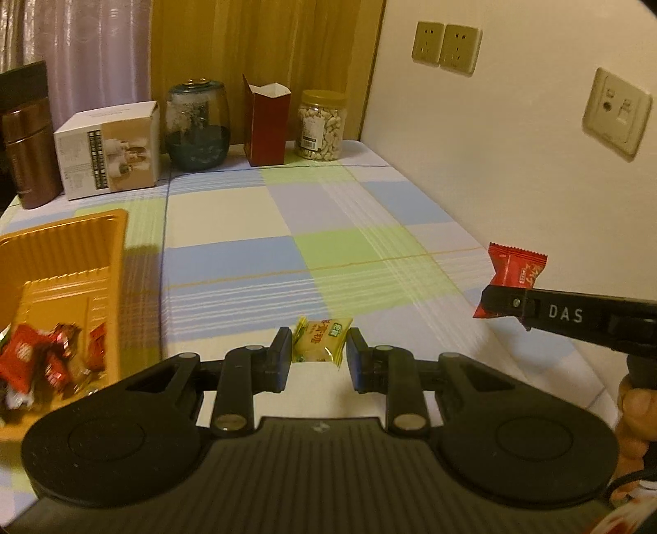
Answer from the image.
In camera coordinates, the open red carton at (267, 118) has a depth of 0.503 m.
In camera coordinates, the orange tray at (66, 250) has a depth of 0.281 m.
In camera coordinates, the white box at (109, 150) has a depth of 0.396 m.
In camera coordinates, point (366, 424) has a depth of 0.060 m.
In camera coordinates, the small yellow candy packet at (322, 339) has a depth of 0.149 m.
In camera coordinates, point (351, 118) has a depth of 0.706 m.
